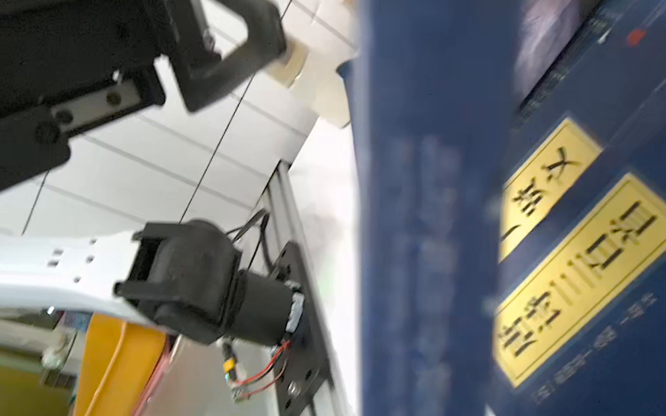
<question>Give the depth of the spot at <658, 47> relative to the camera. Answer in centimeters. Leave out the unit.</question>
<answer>17.2</answer>
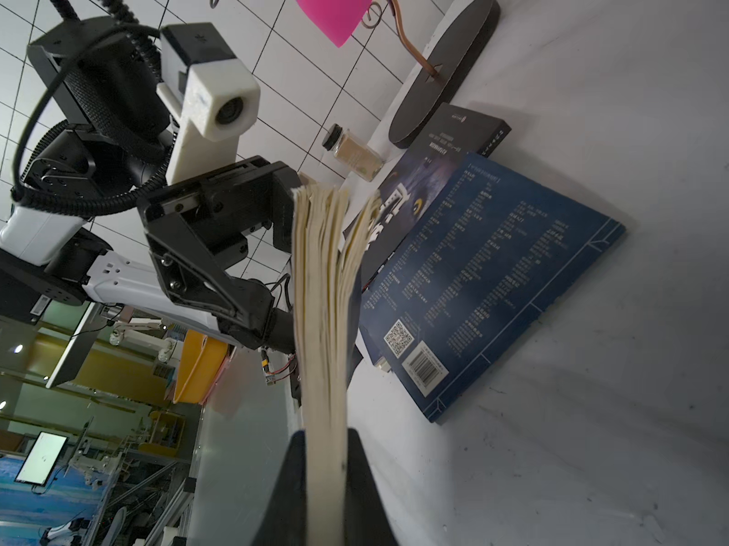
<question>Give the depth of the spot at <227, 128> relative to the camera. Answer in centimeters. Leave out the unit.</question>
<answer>16.7</answer>
